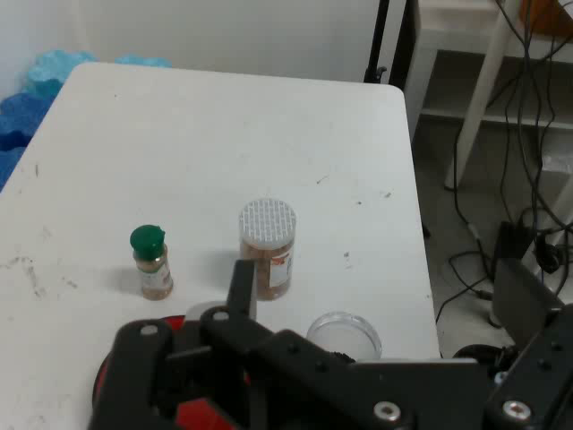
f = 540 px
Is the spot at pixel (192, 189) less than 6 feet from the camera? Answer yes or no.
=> Yes
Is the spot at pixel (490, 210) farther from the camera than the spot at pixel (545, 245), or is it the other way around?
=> The spot at pixel (490, 210)
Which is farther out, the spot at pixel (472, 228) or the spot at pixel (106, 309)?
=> The spot at pixel (472, 228)
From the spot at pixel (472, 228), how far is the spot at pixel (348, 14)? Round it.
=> 2 feet
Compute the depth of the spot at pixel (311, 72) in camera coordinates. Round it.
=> 5 feet
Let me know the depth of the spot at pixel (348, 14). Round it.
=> 4 feet
